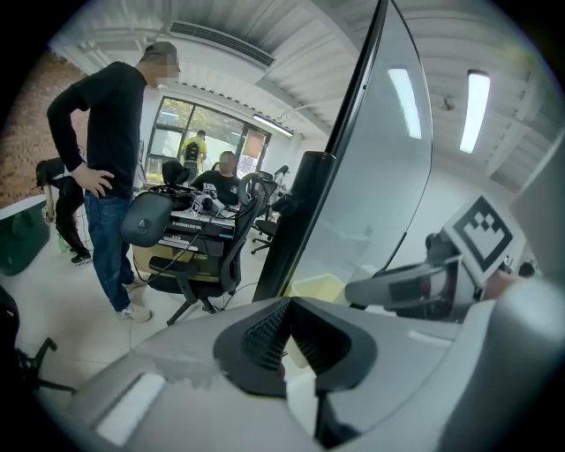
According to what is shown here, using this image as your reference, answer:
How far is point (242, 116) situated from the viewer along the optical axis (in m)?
2.74

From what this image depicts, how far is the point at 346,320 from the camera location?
61 millimetres

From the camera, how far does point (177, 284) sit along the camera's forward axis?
0.57 meters

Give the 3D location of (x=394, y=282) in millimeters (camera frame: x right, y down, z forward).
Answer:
(111, 56, 106)

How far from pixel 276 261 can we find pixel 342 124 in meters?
0.17

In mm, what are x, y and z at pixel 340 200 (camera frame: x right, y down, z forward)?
(76, -35, 171)

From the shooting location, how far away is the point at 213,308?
0.81m

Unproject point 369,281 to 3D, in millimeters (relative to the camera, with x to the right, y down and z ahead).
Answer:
(96, 61, 128)

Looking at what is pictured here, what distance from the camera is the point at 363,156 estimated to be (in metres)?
0.16

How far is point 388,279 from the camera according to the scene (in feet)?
0.37

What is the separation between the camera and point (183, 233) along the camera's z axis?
1.784 ft

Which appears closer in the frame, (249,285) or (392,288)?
(392,288)

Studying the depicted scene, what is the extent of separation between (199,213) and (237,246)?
0.26 m

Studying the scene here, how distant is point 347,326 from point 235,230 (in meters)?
0.66

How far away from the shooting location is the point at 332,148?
12.7cm

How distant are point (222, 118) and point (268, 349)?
157.69 inches

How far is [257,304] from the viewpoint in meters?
0.09

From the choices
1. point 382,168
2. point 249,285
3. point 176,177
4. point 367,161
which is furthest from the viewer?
point 249,285

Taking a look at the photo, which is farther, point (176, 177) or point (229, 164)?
point (229, 164)

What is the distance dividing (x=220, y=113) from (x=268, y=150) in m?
1.58

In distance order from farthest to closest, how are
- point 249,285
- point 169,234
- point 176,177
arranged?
point 249,285 > point 176,177 > point 169,234

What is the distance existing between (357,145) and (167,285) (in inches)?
36.58

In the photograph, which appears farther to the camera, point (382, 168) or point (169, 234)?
point (169, 234)
